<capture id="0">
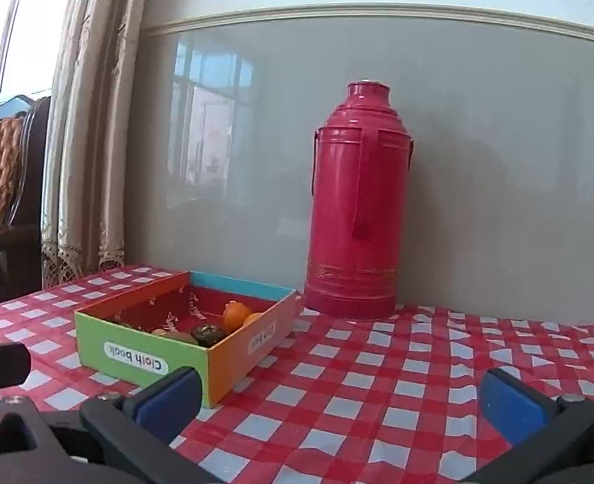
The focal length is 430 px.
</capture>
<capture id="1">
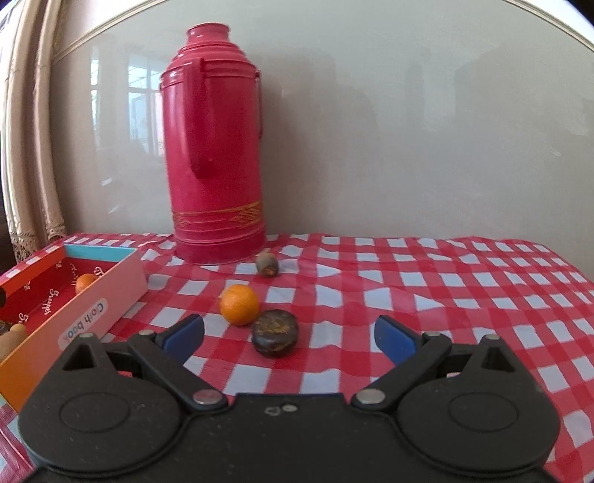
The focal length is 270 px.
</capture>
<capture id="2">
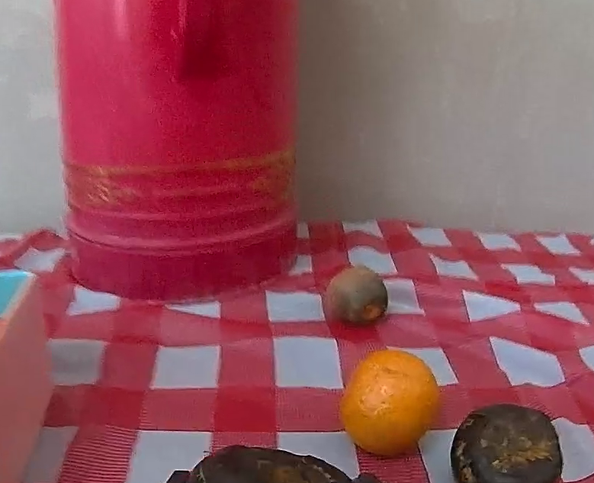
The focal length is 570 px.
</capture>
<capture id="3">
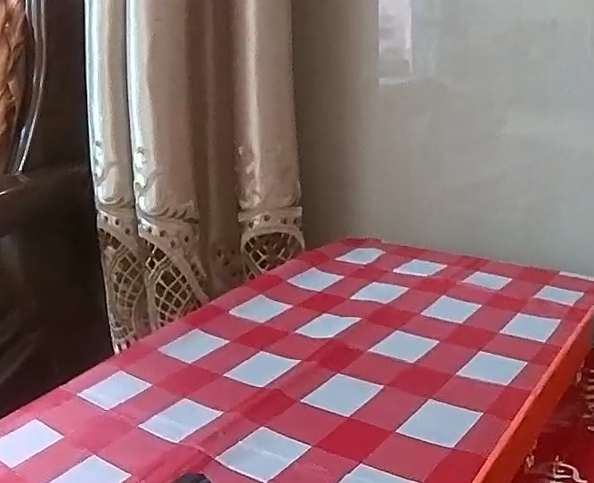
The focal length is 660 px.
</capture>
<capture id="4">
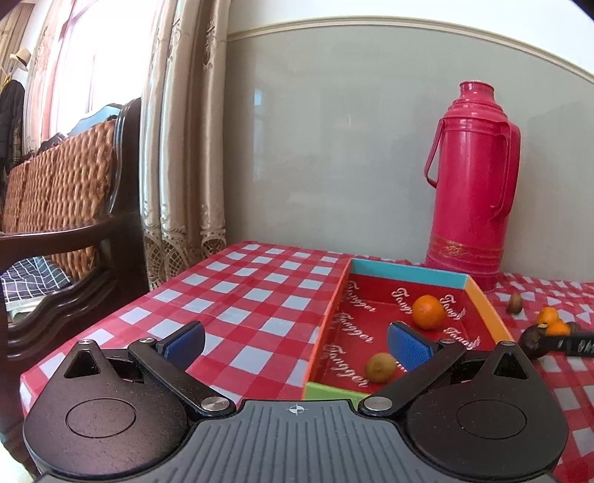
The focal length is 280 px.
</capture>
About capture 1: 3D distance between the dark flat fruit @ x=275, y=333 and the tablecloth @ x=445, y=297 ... 20 cm
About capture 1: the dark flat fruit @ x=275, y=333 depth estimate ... 22 cm
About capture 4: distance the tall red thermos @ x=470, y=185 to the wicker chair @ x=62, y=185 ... 113 cm
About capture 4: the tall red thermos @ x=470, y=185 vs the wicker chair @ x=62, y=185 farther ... the wicker chair
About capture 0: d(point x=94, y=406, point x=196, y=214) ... 83 cm
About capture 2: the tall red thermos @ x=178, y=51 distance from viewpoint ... 26 cm
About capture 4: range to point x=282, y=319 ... 32 cm
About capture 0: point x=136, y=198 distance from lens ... 95 cm
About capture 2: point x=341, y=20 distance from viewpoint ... 42 cm
